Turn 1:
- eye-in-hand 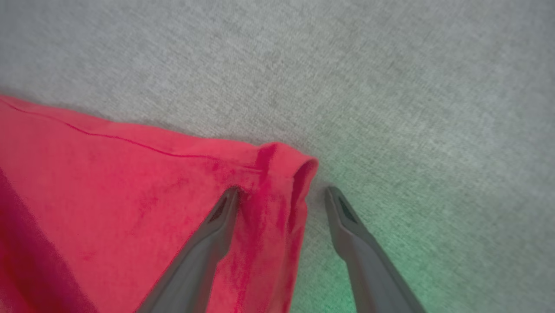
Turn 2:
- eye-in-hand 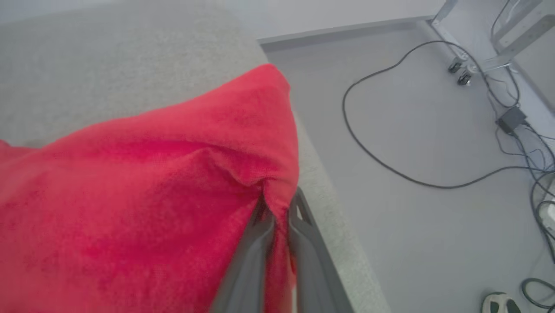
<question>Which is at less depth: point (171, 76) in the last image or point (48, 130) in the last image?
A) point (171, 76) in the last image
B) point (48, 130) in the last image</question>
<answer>B) point (48, 130) in the last image</answer>
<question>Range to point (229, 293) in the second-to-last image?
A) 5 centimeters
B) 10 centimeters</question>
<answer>B) 10 centimeters</answer>
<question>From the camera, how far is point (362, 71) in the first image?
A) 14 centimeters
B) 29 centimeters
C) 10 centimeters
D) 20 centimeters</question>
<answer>C) 10 centimeters</answer>
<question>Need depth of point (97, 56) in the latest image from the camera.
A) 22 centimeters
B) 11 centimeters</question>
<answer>A) 22 centimeters</answer>
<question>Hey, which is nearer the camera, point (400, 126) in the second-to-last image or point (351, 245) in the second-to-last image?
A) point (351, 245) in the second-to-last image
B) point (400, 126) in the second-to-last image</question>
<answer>A) point (351, 245) in the second-to-last image</answer>
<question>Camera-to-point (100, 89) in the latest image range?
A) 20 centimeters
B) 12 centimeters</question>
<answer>A) 20 centimeters</answer>
